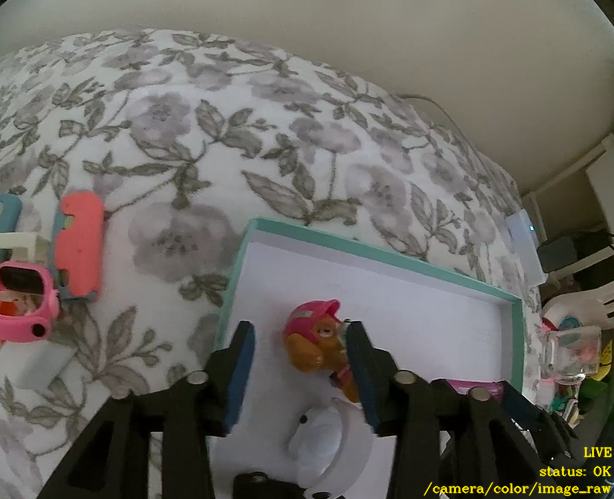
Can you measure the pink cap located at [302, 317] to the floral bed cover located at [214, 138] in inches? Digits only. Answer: 6.2
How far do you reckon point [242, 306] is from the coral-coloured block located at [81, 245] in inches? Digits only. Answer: 4.3
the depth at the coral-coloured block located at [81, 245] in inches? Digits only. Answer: 4.5
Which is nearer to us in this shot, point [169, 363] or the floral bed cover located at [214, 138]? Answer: point [169, 363]
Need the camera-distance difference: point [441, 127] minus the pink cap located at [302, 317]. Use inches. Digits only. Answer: 8.0
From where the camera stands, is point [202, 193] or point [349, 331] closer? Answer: point [349, 331]
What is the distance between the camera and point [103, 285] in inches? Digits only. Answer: 5.0
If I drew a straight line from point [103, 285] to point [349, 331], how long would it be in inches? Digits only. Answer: 5.8
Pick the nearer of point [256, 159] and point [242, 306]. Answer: point [242, 306]
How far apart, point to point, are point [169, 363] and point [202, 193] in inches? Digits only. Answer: 4.5
